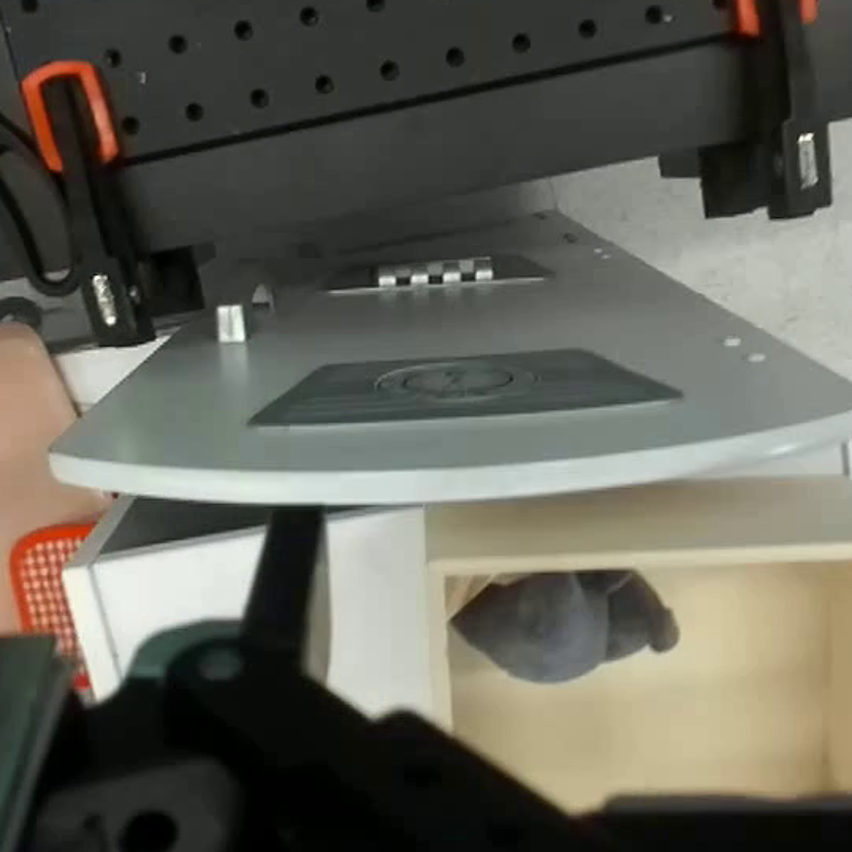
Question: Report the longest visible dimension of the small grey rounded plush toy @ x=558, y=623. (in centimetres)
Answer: I'd guess 5.6 centimetres.

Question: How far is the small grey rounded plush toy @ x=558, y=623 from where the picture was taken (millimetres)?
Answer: Roughly 309 millimetres from the viewpoint.

